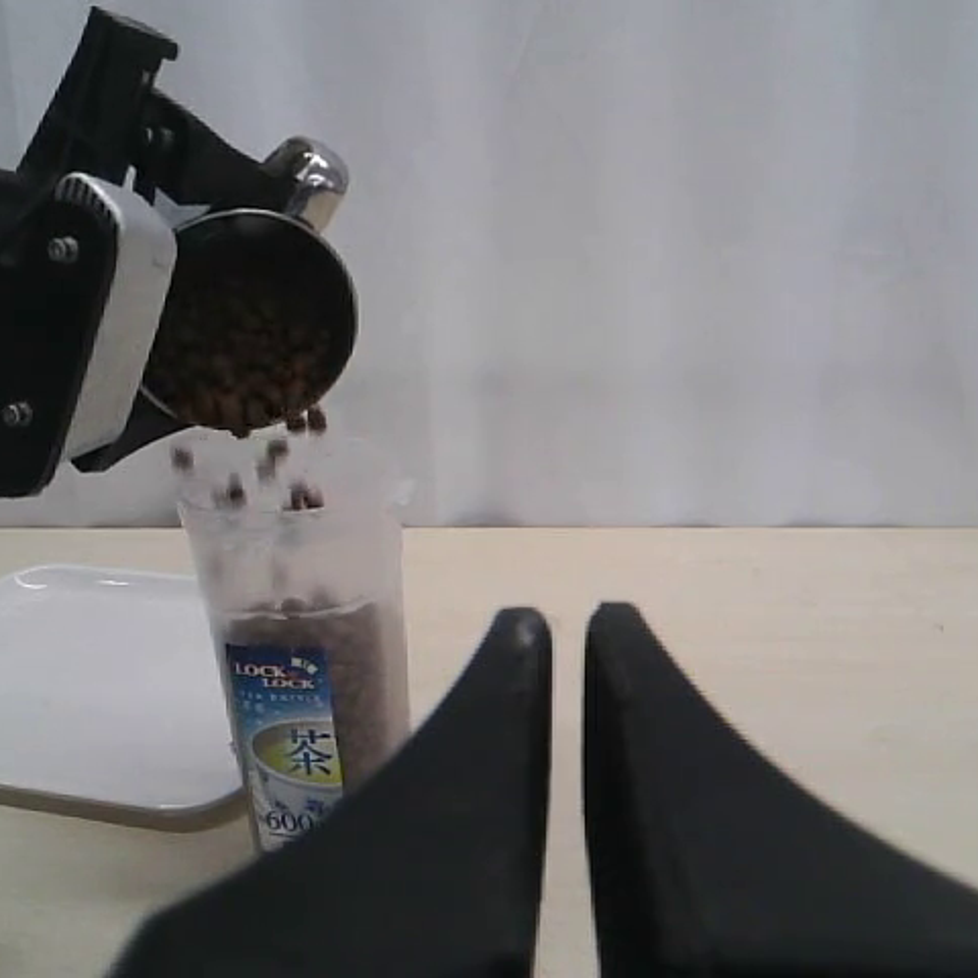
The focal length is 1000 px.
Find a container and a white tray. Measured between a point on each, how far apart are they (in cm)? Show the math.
Container: pixel (302, 589), depth ≈ 35.4 cm
White tray: pixel (68, 683), depth ≈ 56.4 cm
Gap across the image ≈ 19.5 cm
Depth gap = 56.4 − 35.4 = 21.0 cm
Distance = √(gap across the image² + depth gap²) = √(19.5² + 21.0²) = 28.7 cm
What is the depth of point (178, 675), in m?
0.57
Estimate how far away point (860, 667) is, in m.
0.56
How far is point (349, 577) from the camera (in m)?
0.36
